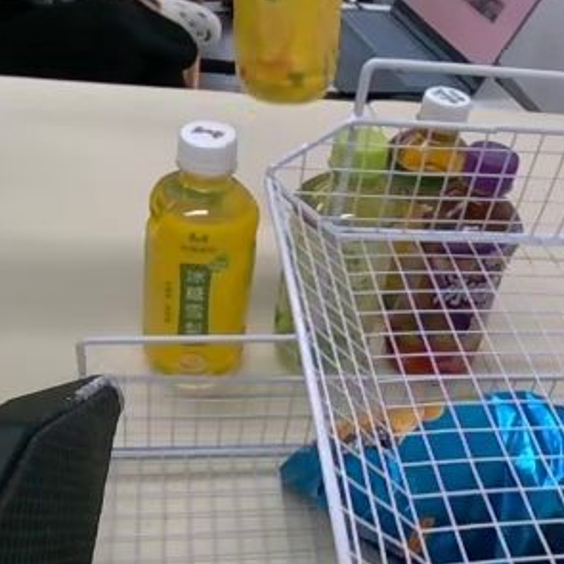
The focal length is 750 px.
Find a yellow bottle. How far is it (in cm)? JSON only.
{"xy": [205, 215], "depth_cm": 36.8}
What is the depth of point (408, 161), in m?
0.397
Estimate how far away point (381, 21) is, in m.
1.228
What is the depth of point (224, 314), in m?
0.401
